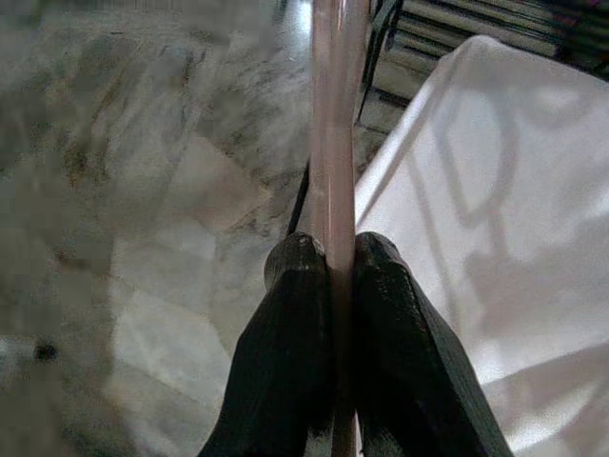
From this vantage point, how far off is the surface at 343,425? Measure in inches. Roughly is fine. Answer in JSON.
=> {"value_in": 3}
Depth estimate for the surface at 95,129, please. Measure in inches. Roughly is fine. Answer in JSON.
=> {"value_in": 42}
is the camera less than 20 in away from the surface at 145,283
Answer in JSON.
=> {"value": false}
What is the true 3D distance from the surface at 356,46 to the surface at 145,283? Measure in inches. Roughly is fine. Answer in JSON.
=> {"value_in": 34}
Range to the surface at 356,46? Measure in inches. Roughly is fine. Answer in JSON.
=> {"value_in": 3}
